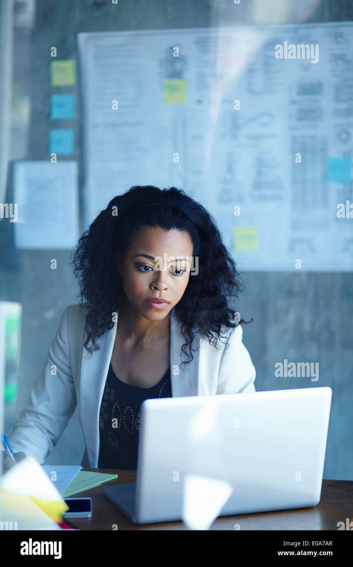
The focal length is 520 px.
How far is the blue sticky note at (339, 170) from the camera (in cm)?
221.9
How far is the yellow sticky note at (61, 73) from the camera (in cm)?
229.9
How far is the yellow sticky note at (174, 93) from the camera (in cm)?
226.8
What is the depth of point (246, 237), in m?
2.26
